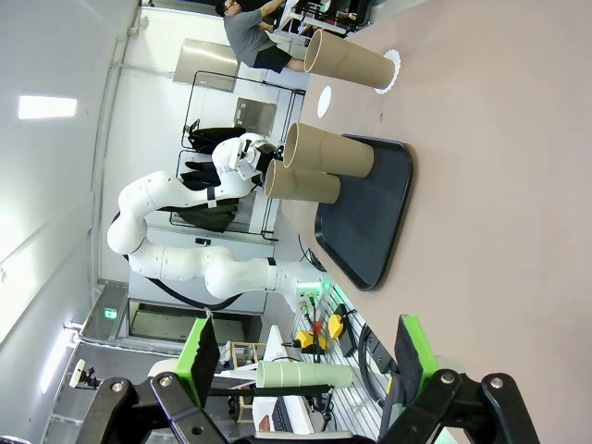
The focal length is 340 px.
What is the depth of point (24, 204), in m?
2.017
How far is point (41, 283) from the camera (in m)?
2.308
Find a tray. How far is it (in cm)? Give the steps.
Location: (356, 228)
Edges: (341, 269), (384, 140)
Size in pixels = √((384 - 341)² + (269 - 140)²) = 136 px
True size ≈ 26.5 cm
Depth = focal length · true size / size in pixels = 340 · 26.5 / 136 = 66.2 cm
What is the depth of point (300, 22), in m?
3.073
